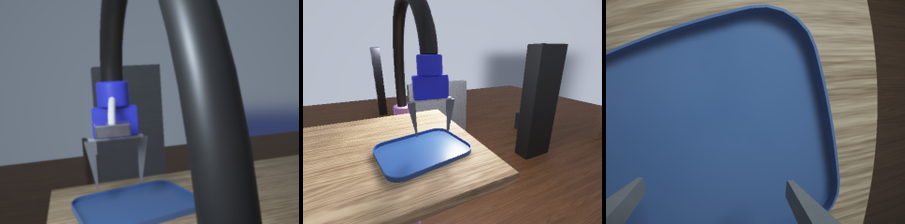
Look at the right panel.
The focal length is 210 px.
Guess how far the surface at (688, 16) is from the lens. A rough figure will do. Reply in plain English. In camera coordinates, the surface at (688, 16) has a depth of 15 centimetres.
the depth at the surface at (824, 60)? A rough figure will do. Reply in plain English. Measured from the camera, the surface at (824, 60) is 17 centimetres away.
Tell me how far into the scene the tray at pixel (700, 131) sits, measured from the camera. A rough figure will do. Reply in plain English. The depth at the tray at pixel (700, 131) is 17 centimetres.
